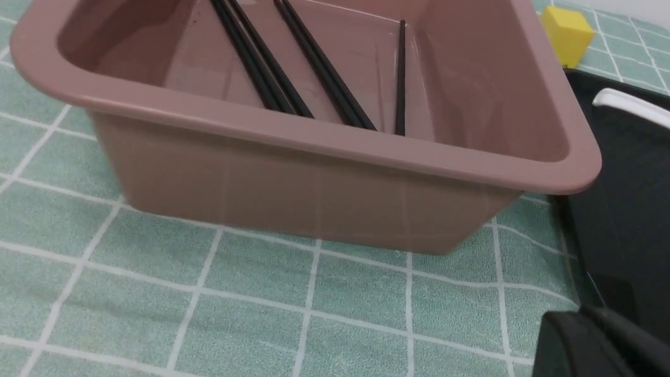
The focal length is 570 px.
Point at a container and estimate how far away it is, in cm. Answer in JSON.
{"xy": [328, 142], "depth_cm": 20.0}
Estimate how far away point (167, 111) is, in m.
0.190
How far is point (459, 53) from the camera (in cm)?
38.1
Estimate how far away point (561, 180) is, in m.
0.224
